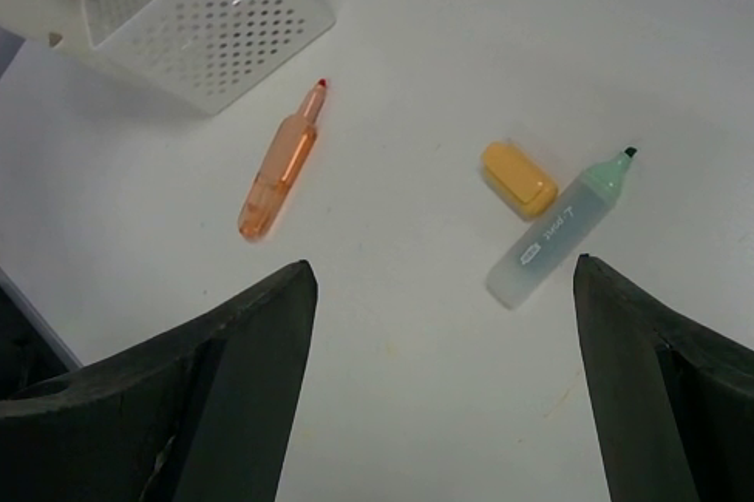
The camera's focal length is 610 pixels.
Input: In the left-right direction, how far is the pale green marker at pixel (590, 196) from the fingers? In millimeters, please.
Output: right 71 mm
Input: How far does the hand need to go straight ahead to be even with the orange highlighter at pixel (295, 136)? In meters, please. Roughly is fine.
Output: approximately 0.21 m
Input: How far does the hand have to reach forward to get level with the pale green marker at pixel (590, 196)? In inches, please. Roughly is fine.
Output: approximately 5 in
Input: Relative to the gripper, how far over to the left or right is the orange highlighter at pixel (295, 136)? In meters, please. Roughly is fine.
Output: left 0.11 m
